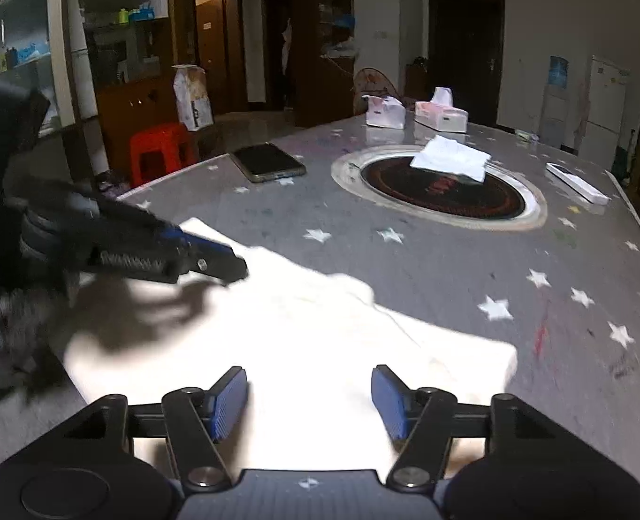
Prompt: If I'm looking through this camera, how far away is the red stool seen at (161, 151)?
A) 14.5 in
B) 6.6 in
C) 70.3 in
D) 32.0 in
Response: C) 70.3 in

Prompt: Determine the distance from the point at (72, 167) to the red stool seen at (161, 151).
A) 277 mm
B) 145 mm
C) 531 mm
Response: C) 531 mm

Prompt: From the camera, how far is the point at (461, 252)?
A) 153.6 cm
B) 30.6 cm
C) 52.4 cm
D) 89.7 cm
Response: B) 30.6 cm

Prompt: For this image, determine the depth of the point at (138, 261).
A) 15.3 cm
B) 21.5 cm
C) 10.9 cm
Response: A) 15.3 cm

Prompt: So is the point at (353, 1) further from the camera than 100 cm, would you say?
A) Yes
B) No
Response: A) Yes

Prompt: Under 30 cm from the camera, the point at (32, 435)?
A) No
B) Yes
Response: B) Yes

